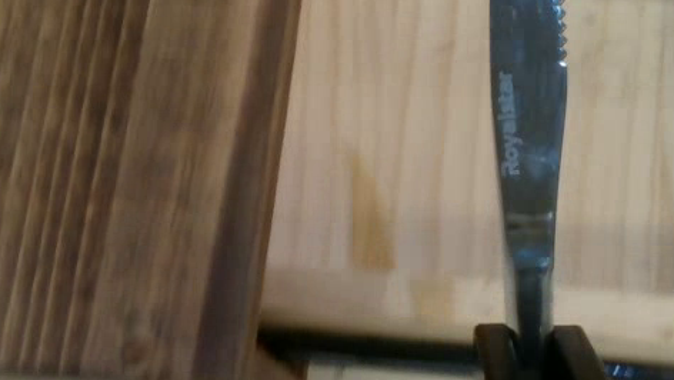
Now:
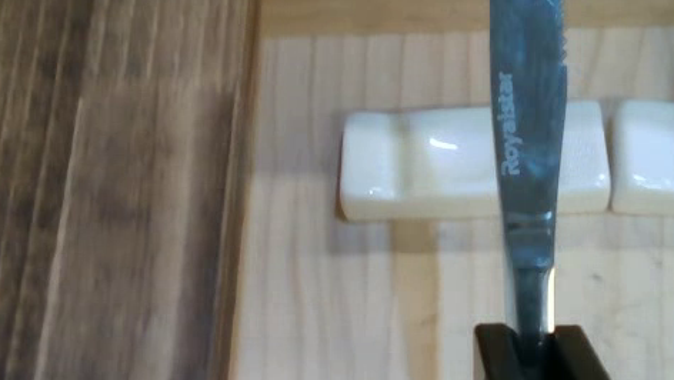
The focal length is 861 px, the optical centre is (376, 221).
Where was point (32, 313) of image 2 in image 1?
out of view
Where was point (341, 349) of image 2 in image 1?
[372, 66]
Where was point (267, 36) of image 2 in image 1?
out of view
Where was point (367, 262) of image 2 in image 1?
out of view
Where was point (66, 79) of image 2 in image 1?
out of view
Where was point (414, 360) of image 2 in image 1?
[432, 77]
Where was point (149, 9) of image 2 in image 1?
out of view
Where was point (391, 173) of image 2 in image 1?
out of view
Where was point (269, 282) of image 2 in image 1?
[312, 10]
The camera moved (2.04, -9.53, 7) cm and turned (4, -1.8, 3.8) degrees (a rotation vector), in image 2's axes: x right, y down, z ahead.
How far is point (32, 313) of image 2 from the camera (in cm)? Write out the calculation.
Match in image 1: out of view, so can't triangulate
Depth by eye ≈ 24.0 cm
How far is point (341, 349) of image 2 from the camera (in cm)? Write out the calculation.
Match in image 1: (372, 66)
Lens distortion: small
With the camera's turn undone = (372, 66) rotated by (-4, 1.8, -3.8) degrees = (391, 127)
Disparity in y = 127 - 349 = -222 px
Pixels from centre = 127 - 221 = -94 px
Depth = (focal length · move down - pixels from centre · move ahead) / disparity = (861 · (-9.53) - (-94) · 7) / (-222) = (-8205.33 - (-658)) / (-222) = -7547.33 / (-222) = 34.0 cm
